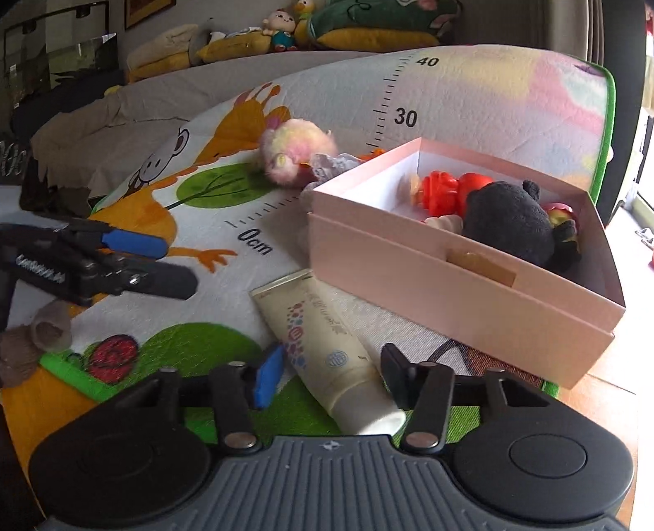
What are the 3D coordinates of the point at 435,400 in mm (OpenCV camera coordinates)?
(28, 34, 70)

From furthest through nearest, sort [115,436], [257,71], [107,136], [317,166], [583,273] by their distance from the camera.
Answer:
1. [107,136]
2. [257,71]
3. [317,166]
4. [583,273]
5. [115,436]

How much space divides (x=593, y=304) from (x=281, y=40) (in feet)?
4.494

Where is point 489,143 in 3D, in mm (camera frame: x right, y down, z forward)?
(193, -147, 311)

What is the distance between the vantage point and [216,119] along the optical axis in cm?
57.3

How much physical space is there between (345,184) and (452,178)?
124 millimetres

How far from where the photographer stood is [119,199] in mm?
680

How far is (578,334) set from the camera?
12.2cm

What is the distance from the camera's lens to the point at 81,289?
10.9 cm

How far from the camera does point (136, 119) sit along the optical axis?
153.4 cm

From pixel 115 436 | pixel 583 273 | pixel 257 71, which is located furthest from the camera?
pixel 257 71

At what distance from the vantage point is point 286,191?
345mm

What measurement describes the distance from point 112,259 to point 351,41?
1.089 meters

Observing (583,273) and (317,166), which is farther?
(317,166)

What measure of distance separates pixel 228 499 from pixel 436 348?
0.156m

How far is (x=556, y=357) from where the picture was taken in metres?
0.134

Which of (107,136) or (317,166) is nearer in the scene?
(317,166)

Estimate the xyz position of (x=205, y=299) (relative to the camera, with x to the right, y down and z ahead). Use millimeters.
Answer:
(-85, 23, 204)

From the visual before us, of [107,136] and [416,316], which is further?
[107,136]

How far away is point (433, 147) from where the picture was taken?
303 mm

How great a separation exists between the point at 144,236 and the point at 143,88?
6.069ft

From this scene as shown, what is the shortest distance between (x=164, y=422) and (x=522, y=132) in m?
0.399

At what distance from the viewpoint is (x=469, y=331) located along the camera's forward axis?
0.542 ft
